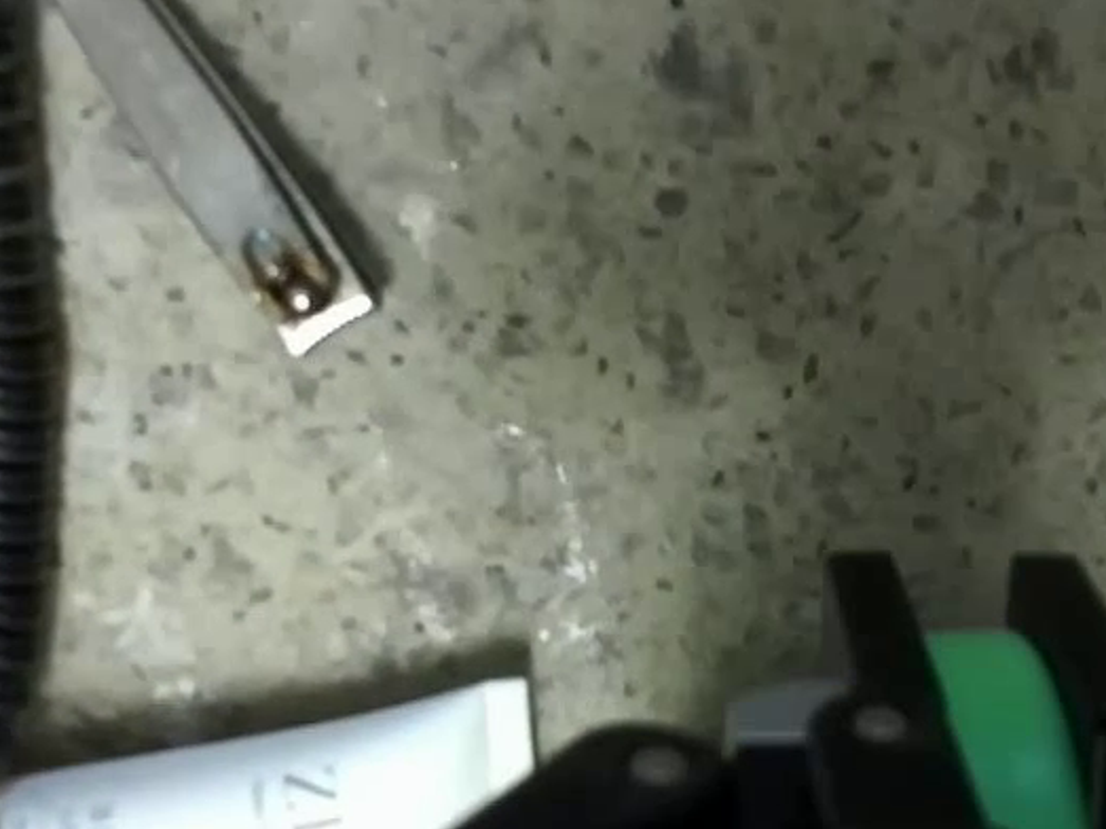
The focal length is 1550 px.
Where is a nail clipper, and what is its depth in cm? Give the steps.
Pixel: (201, 113)
Endpoints: (141, 142), (229, 81)
Size in the image = sqrt((229 - 141)^2 + (142 - 81)^2) = 107 px
Real size ≈ 1.2 cm
Depth = focal length * real size / size in the image = 1550 * 1.2 / 107 = 17.4 cm
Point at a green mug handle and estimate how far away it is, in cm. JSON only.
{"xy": [1022, 779], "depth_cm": 14.2}
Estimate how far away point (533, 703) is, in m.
0.214
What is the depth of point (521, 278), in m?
0.193
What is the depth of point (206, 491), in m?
0.201
